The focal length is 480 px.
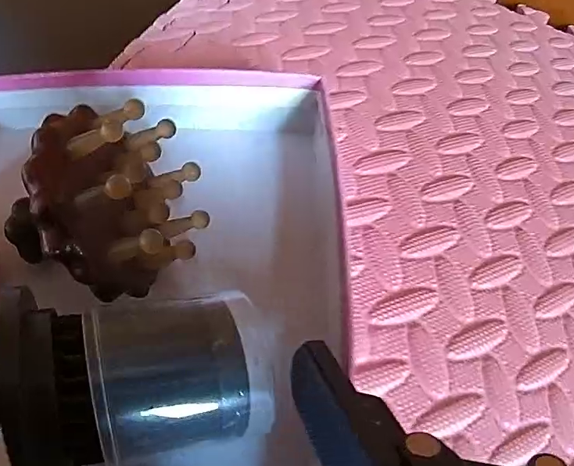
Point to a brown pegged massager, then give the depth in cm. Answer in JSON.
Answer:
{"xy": [112, 210], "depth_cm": 12.4}

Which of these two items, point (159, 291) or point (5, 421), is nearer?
point (5, 421)

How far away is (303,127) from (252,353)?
0.392ft

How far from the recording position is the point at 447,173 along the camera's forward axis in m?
0.210

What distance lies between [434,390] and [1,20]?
434mm

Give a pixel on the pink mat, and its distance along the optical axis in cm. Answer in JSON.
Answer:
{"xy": [554, 218], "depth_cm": 20.0}

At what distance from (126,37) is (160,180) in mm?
222

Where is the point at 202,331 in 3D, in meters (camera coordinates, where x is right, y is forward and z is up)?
(-0.019, 0.110, -0.023)

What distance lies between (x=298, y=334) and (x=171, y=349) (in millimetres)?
60

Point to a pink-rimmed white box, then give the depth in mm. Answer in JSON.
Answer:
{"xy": [288, 155], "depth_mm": 201}

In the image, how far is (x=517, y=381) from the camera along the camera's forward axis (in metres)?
0.156

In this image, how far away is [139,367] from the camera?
100 millimetres

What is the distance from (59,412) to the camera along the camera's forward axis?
90 mm

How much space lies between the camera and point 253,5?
285 mm

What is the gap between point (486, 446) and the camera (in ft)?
0.467

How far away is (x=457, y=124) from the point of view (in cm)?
22.9

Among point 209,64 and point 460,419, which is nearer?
point 460,419

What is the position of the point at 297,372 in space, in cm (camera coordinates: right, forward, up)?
(0.4, 11.3, -3.3)

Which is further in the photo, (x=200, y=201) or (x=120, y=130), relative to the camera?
(x=200, y=201)

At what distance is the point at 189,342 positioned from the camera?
0.107 m
